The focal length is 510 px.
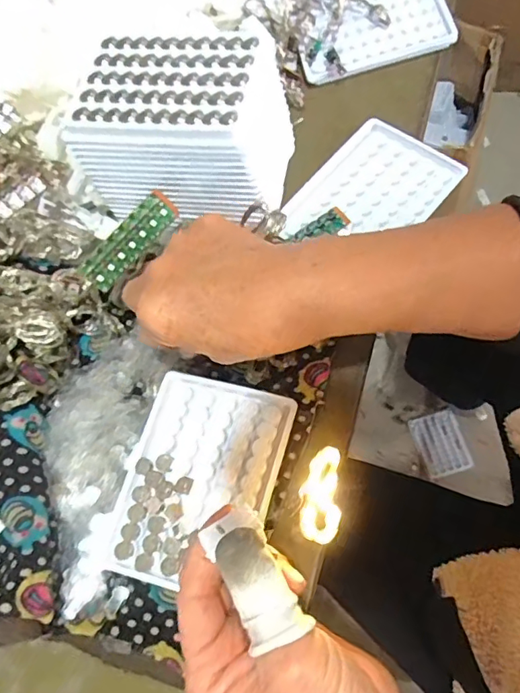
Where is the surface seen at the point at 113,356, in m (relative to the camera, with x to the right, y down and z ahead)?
(-0.101, 0.009, 0.387)

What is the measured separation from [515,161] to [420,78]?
1006mm

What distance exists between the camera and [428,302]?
0.268 meters

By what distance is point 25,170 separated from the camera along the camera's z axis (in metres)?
0.423

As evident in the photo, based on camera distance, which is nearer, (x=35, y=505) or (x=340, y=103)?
(x=35, y=505)

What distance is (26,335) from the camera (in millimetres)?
366

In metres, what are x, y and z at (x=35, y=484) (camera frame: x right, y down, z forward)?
(-0.137, 0.088, 0.339)

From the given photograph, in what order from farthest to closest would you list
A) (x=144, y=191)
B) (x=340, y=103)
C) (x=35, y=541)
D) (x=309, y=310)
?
(x=340, y=103) > (x=144, y=191) > (x=35, y=541) > (x=309, y=310)

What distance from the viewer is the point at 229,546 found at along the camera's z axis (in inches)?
8.67

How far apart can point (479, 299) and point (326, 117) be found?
25.9 cm

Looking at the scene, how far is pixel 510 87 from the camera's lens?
1247mm

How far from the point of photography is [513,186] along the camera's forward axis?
127.9cm

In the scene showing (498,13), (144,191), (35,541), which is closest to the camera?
(35,541)

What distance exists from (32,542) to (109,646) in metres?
0.077

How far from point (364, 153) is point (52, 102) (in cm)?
24.5

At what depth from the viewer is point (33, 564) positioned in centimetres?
31.3

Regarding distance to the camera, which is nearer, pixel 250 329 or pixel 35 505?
pixel 250 329

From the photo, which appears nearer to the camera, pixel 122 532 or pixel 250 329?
pixel 250 329

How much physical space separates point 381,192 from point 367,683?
32.6 cm

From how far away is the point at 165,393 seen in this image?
364mm

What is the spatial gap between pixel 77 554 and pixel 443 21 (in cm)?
50.1

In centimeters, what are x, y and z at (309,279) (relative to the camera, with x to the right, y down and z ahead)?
(2.6, -3.3, 26.1)

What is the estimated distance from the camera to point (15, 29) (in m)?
0.456
